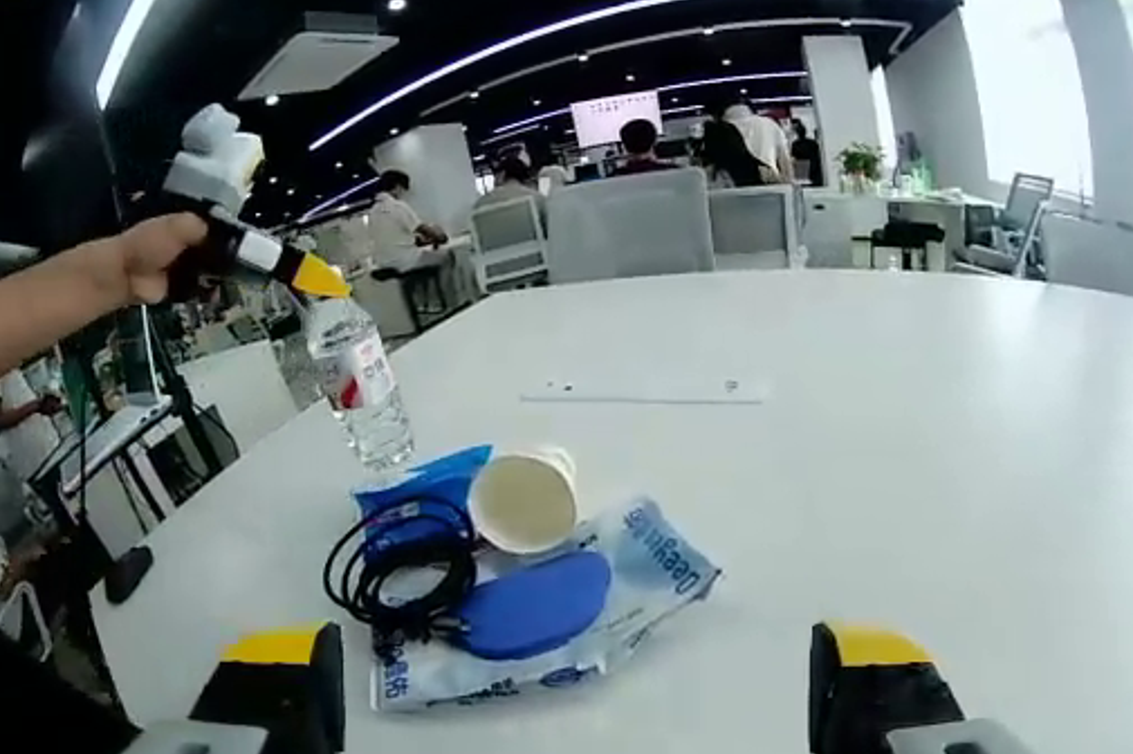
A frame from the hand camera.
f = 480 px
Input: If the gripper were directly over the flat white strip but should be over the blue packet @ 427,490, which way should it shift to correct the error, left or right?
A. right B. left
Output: B
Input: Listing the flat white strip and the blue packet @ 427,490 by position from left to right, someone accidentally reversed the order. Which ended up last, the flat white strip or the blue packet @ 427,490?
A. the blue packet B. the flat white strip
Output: A
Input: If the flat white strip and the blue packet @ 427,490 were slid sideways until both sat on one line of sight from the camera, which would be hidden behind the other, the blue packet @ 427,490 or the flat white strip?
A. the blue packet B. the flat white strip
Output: B
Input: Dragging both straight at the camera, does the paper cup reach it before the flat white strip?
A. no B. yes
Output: B
